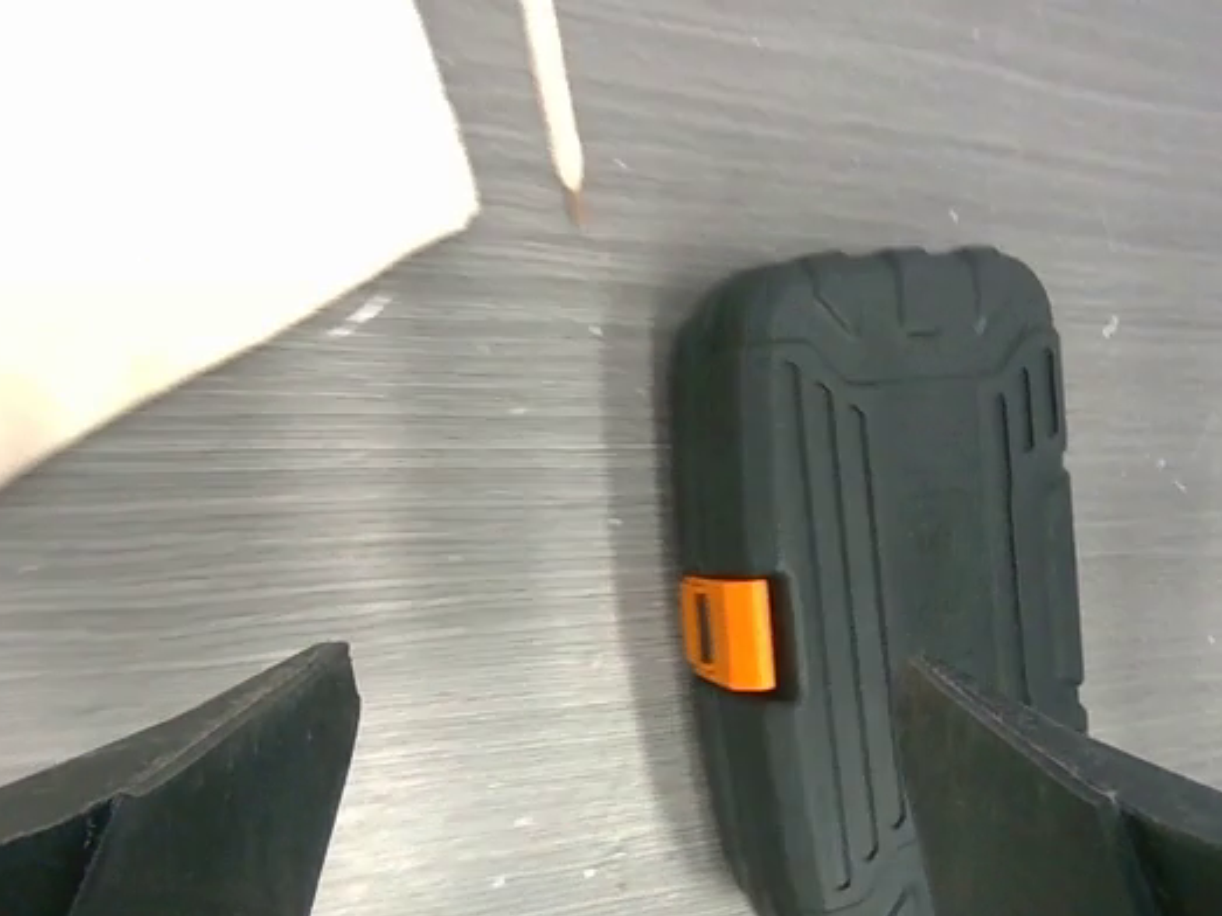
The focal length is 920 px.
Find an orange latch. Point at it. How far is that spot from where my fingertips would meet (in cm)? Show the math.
Where the fingertips would meet: at (622, 669), depth ≈ 14.9 cm
Orange latch: at (725, 613), depth ≈ 30.4 cm
Ahead = object depth − fingertip depth = 30.4 − 14.9 = 15.5 cm
Right of the fingertips ≈ 3.2 cm
Down from the fingertips ≈ -0.1 cm
Total distance = √(ahead² + right² + down²) = √(15.5² + 3.2² + (-0.1)²) = 15.8 cm
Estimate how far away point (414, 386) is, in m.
0.314
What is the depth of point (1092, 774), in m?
0.094
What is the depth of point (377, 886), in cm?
31.4
